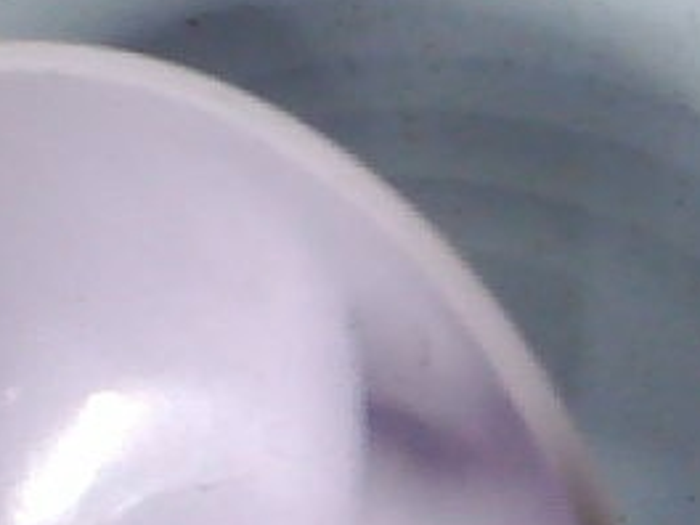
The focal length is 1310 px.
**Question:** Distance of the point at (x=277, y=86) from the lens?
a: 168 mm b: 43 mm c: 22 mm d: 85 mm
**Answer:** a

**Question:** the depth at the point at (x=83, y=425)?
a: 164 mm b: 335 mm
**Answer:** a

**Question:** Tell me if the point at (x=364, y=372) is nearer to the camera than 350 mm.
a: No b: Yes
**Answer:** b

